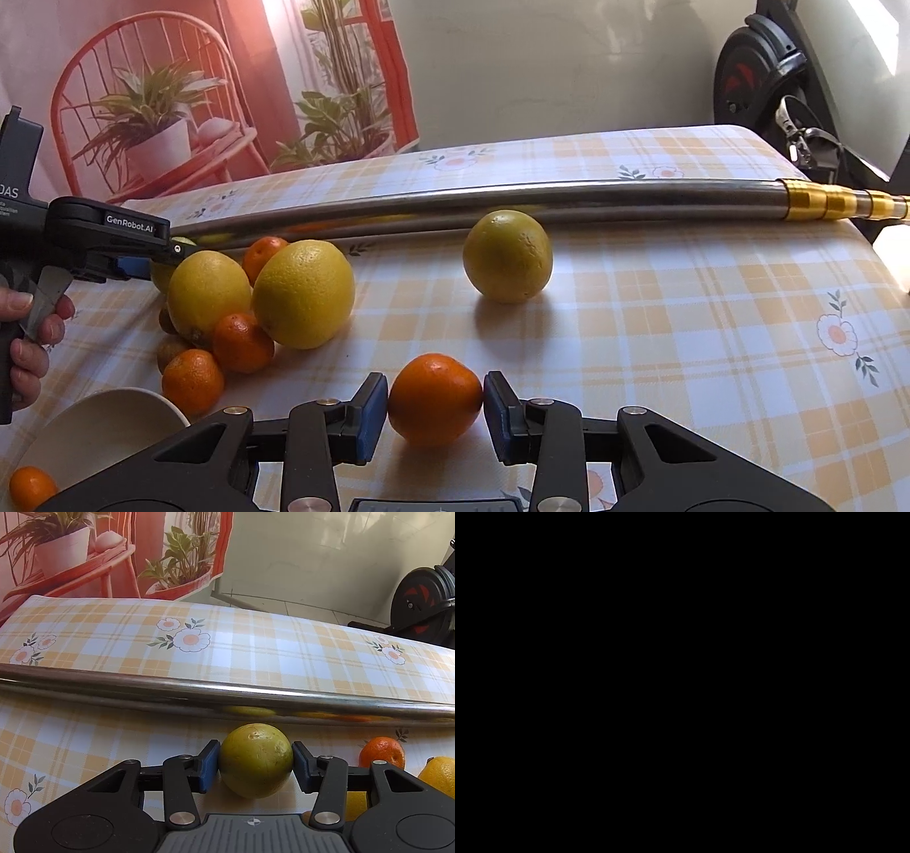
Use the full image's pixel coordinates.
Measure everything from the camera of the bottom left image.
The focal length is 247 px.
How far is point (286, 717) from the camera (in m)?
0.185
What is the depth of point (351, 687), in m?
0.244
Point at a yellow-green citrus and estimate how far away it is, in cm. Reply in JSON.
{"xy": [255, 759], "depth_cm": 12.3}
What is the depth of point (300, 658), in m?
0.260
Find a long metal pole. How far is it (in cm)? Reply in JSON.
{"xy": [259, 698], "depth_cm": 17.9}
